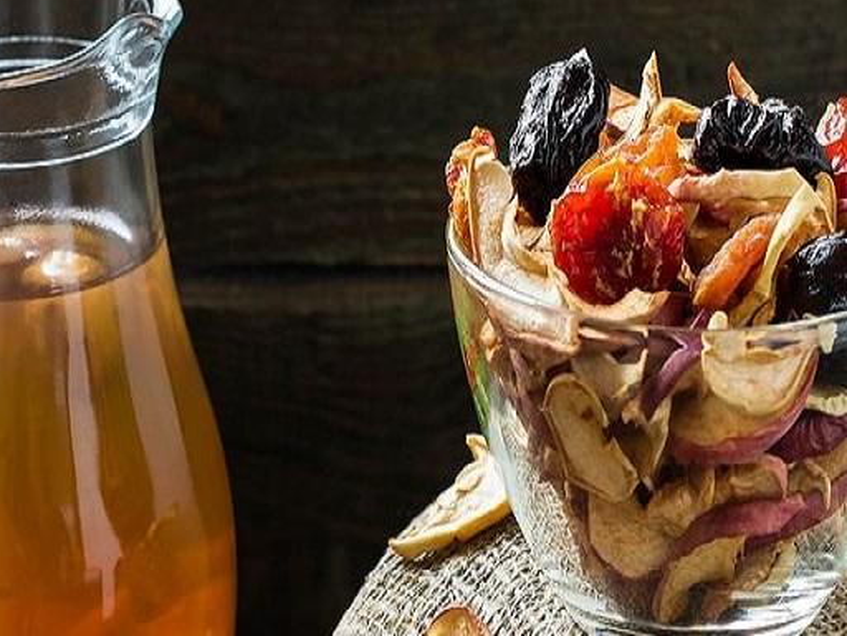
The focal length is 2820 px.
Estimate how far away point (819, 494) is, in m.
0.638
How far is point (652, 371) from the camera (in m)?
0.616
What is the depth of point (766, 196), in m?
0.635
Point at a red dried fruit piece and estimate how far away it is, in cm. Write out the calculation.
Pixel: (617, 234)
Edges: (581, 297), (650, 176)
Apparent size = sqrt((650 - 581)^2 + (297 - 176)^2) = 139 px
Actual size ≈ 3.1 cm
Distance from the camera = focal length * actual size / apparent size = 2820 * 3.1 / 139 = 62.9 cm
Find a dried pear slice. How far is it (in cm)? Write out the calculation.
Pixel: (778, 249)
Edges: (735, 327), (823, 174)
Apparent size = sqrt((823 - 735)^2 + (327 - 174)^2) = 177 px
Actual size ≈ 3.9 cm
Distance from the camera = focal length * actual size / apparent size = 2820 * 3.9 / 177 = 62.1 cm
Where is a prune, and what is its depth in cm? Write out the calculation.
Pixel: (556, 130)
Edges: (526, 211), (586, 52)
Apparent size = sqrt((586 - 526)^2 + (211 - 52)^2) = 170 px
Actual size ≈ 4.0 cm
Distance from the camera = focal length * actual size / apparent size = 2820 * 4.0 / 170 = 66.4 cm
